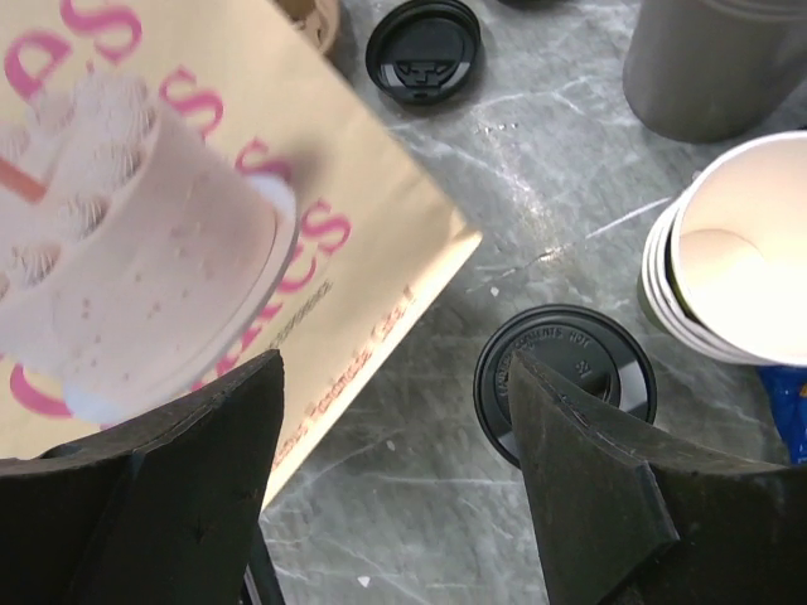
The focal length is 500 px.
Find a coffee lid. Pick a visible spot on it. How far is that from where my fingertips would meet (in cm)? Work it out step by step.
Where the fingertips would meet: pixel (395, 361), depth ≈ 14.9 cm
Coffee lid: pixel (424, 44), depth ≈ 39.6 cm
Ahead = object depth − fingertip depth = 39.6 − 14.9 = 24.7 cm
Right of the fingertips ≈ 1.5 cm
Down from the fingertips ≈ -22.3 cm
Straight-line distance = √(ahead² + right² + down²) = √(24.7² + 1.5² + (-22.3)²) = 33.3 cm
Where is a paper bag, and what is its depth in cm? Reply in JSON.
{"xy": [233, 78], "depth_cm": 18.1}
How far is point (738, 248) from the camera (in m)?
0.256
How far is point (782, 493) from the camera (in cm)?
4.3
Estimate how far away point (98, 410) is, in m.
0.192
